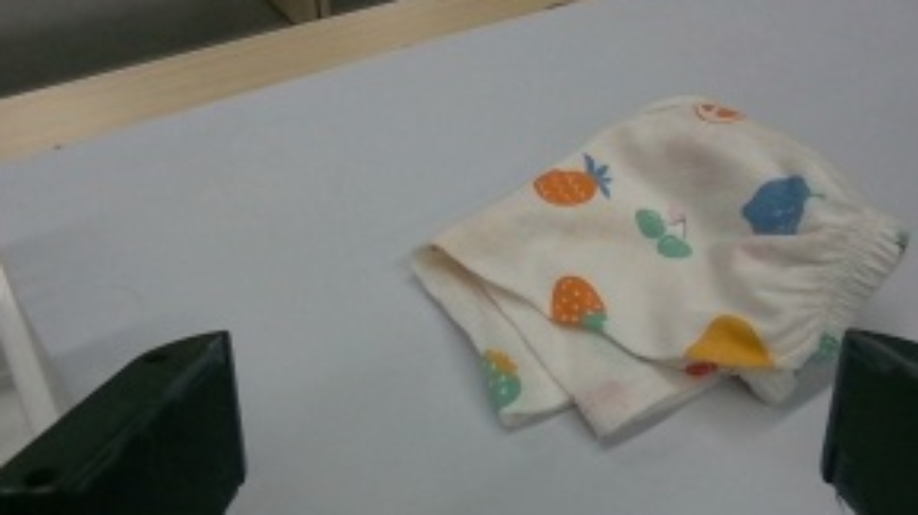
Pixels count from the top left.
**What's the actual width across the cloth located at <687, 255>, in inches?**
about 6.2 in

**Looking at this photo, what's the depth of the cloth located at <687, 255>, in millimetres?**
about 290 mm

